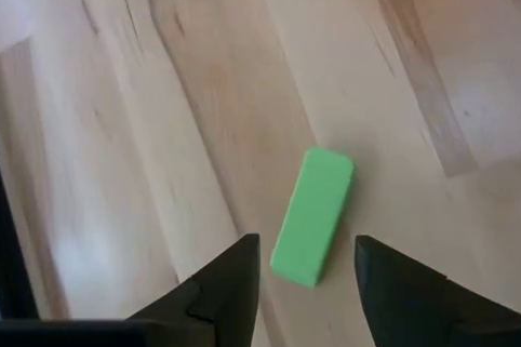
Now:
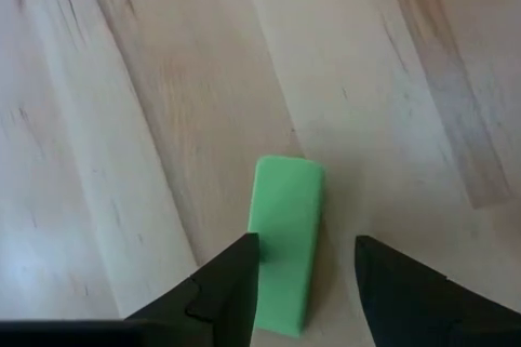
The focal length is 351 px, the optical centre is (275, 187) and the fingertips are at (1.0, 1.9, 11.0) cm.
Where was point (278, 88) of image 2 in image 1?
[296, 91]
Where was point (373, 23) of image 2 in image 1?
[367, 37]
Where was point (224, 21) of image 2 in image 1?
[252, 38]
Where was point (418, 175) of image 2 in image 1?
[407, 155]
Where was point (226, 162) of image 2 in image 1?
[257, 149]
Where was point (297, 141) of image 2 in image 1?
[312, 132]
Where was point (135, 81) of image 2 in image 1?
[185, 87]
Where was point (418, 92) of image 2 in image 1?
[404, 90]
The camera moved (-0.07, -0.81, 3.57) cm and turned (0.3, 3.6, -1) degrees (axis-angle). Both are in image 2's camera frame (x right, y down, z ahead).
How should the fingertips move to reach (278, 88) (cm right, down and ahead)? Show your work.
Match in image 1: (296, 91)
Lens distortion: small
With the camera's turn undone = (296, 91) rotated by (-0.3, -3.6, 1) degrees = (276, 93)
Disparity in y = 93 - 88 = 5 px, too small to triangulate
Estimated depth: about 11.8 cm
Right of the camera = (x - centre x) * depth / focal length = (278 - 275) * 11.8 / 351 = 0.1 cm
Down from the camera = (y - centre y) * depth / focal length = (88 - 187) * 11.8 / 351 = -3.3 cm
Offset = (right, down, depth) - fingertips = (0.1, -3.3, 11.8) - (1.0, 1.9, 11.0) = (-0.9, -5.2, 0.8) cm
Between the fingers? no
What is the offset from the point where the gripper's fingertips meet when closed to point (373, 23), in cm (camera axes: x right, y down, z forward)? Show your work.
Match in image 1: (367, 37)
Lens distortion: small
With the camera's turn undone = (367, 37) rotated by (-0.3, -3.6, 1) degrees = (346, 43)
Disparity in x = 346 - 373 = -27 px
Pixels from centre = 346 - 275 = 71 px
Depth = (focal length * move right - pixels from centre * move ahead) / disparity = (351 * (-0.07) - 71 * 3.57) / (-27) = (-24.57 - 253.47) / (-27) = -278.04 / (-27) = 10.3 cm
Right of the camera = (x - centre x) * depth / focal length = (373 - 275) * 10.3 / 351 = 2.9 cm
Down from the camera = (y - centre y) * depth / focal length = (23 - 187) * 10.3 / 351 = -4.8 cm
Offset = (right, down, depth) - fingertips = (2.9, -4.8, 10.3) - (1.0, 1.9, 11.0) = (1.9, -6.7, -0.7) cm
Between the fingers? no
